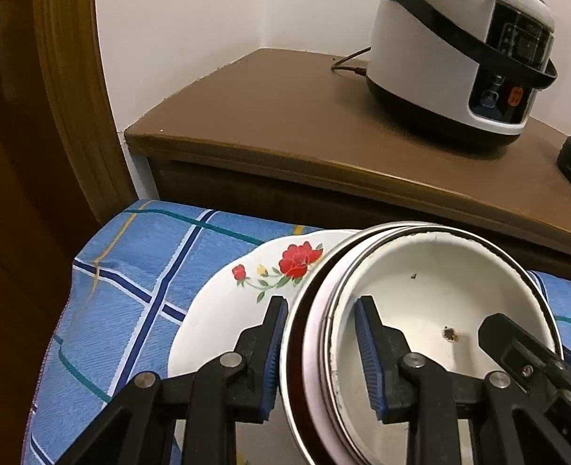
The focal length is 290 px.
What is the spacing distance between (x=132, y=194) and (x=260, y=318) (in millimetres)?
230

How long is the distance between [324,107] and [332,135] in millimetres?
66

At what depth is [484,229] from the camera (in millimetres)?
228

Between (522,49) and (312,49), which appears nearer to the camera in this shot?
(522,49)

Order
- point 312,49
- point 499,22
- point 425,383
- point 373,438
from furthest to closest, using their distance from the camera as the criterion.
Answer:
point 312,49 > point 499,22 > point 373,438 > point 425,383

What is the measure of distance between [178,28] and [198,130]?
159 millimetres

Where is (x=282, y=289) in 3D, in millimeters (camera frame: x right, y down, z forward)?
(-2, 34, 174)

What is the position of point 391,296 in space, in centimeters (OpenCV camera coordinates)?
(5.0, 3.0, 12.8)

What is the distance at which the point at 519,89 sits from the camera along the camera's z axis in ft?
0.61

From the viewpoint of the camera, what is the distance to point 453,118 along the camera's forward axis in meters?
0.22

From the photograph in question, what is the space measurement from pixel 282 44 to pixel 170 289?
1.750ft

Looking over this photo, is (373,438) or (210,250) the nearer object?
(373,438)

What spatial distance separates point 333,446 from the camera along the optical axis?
0.06m

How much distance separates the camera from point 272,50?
0.50 m

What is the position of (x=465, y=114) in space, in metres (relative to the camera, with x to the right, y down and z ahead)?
(0.166, -0.112, 0.216)

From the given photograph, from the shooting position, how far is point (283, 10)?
45.3cm

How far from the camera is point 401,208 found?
240mm

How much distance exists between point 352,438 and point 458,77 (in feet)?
0.90

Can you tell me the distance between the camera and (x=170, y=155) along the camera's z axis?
272 mm

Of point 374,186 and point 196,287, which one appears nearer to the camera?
point 196,287

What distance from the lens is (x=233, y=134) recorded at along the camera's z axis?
0.844 feet

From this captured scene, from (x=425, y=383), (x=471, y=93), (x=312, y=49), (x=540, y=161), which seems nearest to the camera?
(x=425, y=383)

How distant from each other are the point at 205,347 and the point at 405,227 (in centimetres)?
11.5
